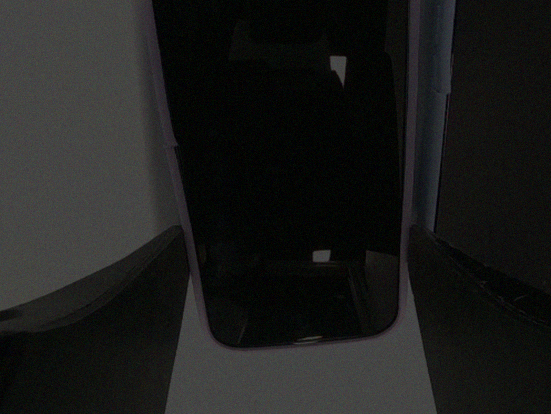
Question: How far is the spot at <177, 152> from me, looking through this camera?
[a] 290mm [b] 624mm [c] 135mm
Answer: [c]

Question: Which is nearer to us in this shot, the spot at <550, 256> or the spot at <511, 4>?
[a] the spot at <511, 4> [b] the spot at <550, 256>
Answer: [a]

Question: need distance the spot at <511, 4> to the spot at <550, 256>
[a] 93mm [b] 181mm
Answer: [a]

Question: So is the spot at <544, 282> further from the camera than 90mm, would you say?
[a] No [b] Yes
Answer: [b]

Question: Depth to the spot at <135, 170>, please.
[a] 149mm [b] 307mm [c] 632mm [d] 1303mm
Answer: [a]

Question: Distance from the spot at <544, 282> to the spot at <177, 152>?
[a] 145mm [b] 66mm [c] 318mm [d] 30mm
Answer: [a]

